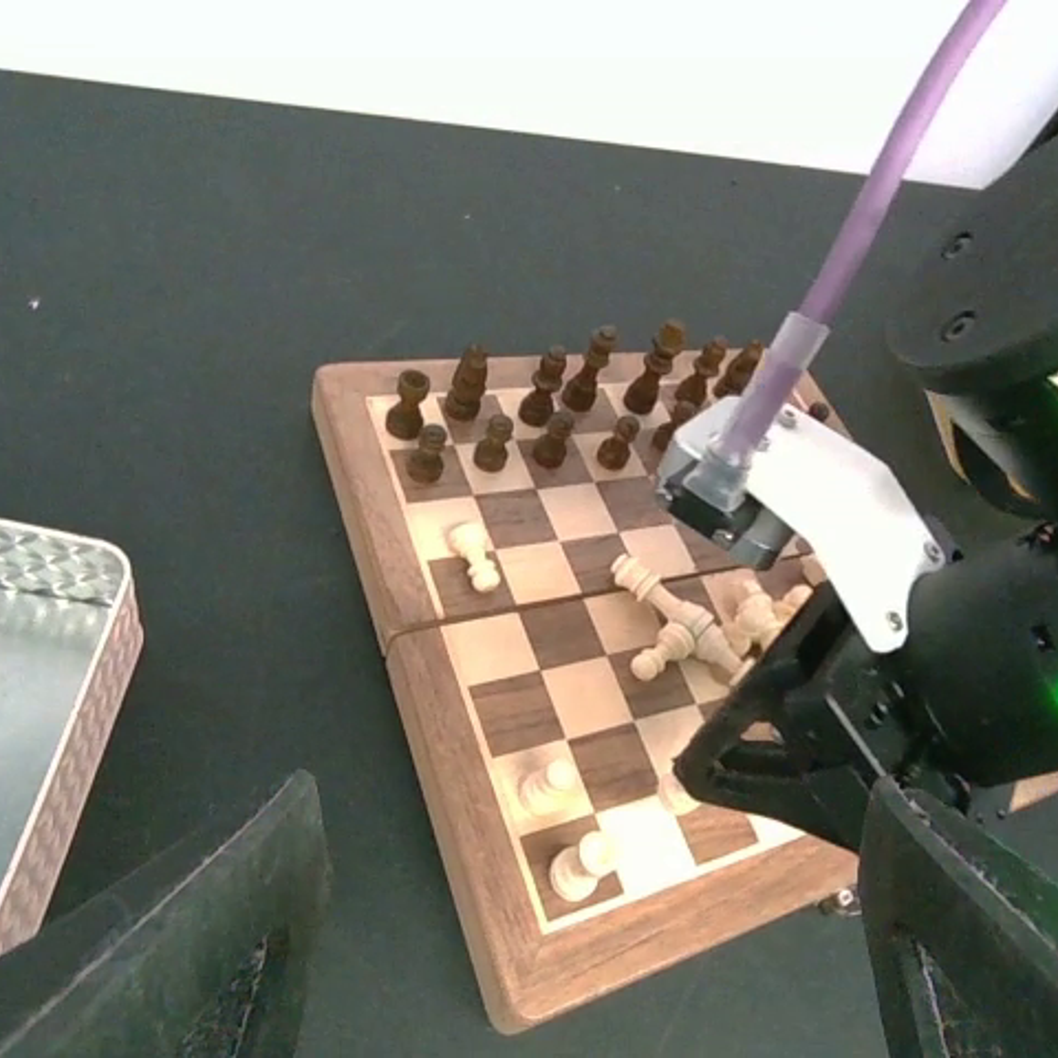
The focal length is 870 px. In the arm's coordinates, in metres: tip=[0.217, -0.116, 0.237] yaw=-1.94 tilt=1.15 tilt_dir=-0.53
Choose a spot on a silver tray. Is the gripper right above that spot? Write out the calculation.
Silver tray: at (12, 633)
Going straight down, the gripper lands: below the picture
Error right in the picture ≈ -0.146 m
Error up in the picture ≈ 0.128 m
Picture right, in the arm's axes = (cos(yaw), sin(yaw)) = (cos(-1.94), sin(-1.94)) = (-0.361, -0.933)
Picture up, in the arm's axes = (-sin(yaw), cos(yaw)) = (0.933, -0.361)
Move = error right × picture right + error up × picture up = -0.146 × (-0.361, -0.933) + 0.128 × (0.933, -0.361) = (0.172, 0.090) m
Target = tip + move = (0.217, -0.116) + (0.172, 0.090) = (0.389, -0.026) m
Distance to move = √(0.172² + 0.090²) = 0.194 m
Lined up (within 0.02 m)? 0.194 ≥ 0.02, so no
